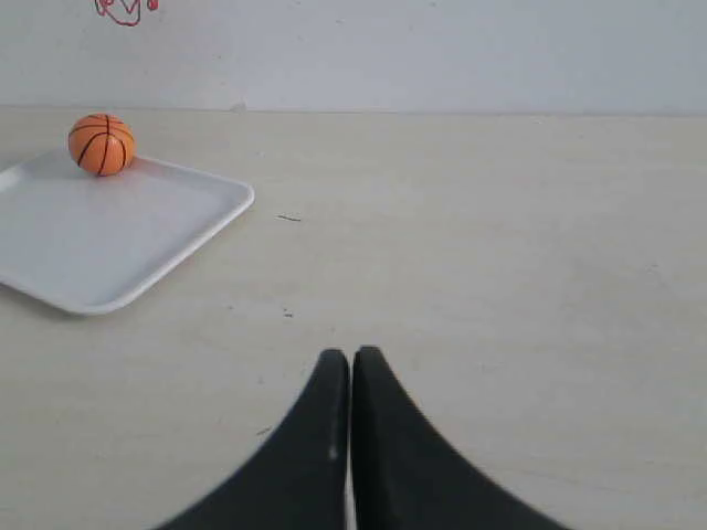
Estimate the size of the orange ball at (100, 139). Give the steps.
True span ~ 5.9 cm
Edge pixels: (94, 113), (109, 174)
Span in pixels = sqrt((109 - 94)**2 + (174 - 113)**2) = 63 px
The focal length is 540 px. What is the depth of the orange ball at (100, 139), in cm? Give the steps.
Distance from the camera = focal length * true span / span in pixels = 540 * 5.9 / 63 = 50.6 cm
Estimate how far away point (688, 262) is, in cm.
42.3
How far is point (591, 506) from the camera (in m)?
0.27
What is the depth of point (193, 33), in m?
0.64
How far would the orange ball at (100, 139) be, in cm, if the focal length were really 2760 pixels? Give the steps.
Distance from the camera = focal length * true span / span in pixels = 2760 * 5.9 / 63 = 258.5 cm
